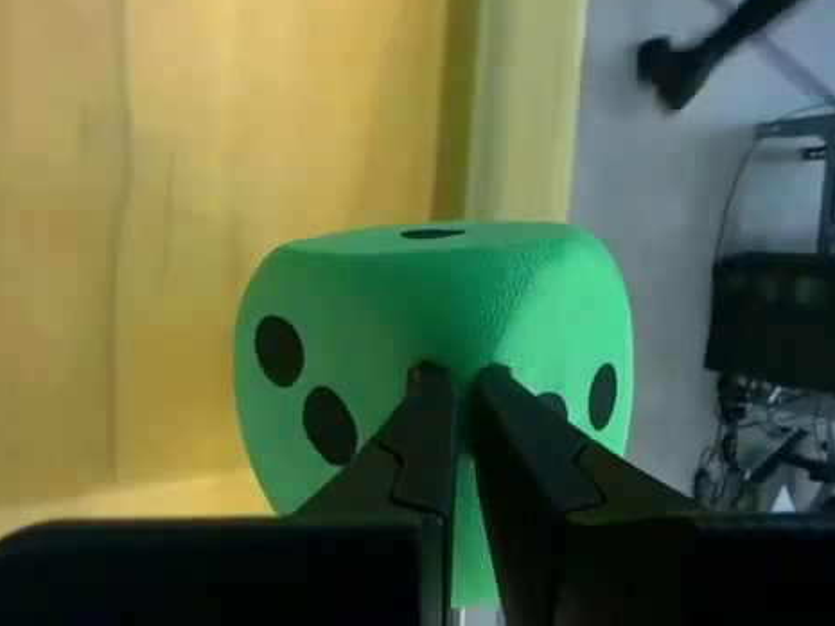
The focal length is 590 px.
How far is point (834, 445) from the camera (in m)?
2.705
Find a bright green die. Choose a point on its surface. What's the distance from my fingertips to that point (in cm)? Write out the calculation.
Where the fingertips would meet: at (477, 401), depth ≈ 10.9 cm
Bright green die: at (460, 295), depth ≈ 11.0 cm
Ahead = object depth - fingertip depth = 11.0 - 10.9 = 0.1 cm
Right of the fingertips ≈ -0.3 cm
Down from the fingertips ≈ -2.0 cm
Distance = √(ahead² + right² + down²) = √(0.1² + (-0.3)² + (-2.0)²) = 2.0 cm
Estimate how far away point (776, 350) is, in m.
2.105
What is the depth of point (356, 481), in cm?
6.5
